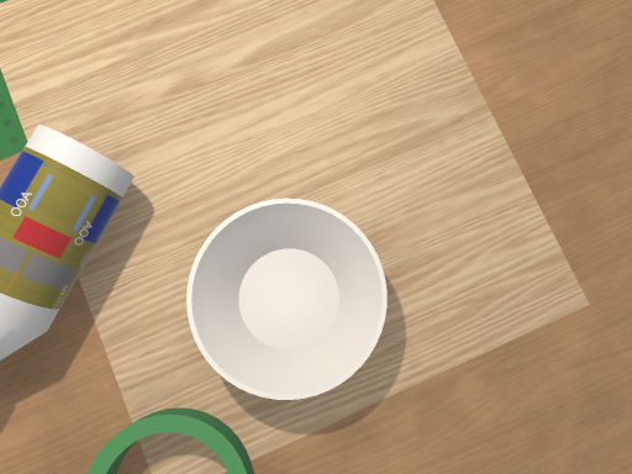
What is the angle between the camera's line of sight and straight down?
9 deg

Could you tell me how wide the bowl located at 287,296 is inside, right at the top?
4 inches

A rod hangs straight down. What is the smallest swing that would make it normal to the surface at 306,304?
0 deg

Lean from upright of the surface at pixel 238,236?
36 deg

